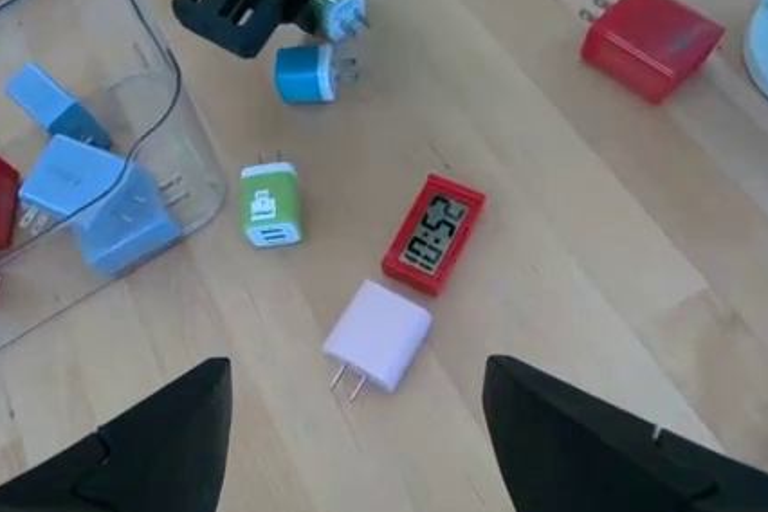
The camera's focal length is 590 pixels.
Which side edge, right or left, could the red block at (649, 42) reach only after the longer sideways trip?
left
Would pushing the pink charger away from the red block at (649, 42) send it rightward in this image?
no
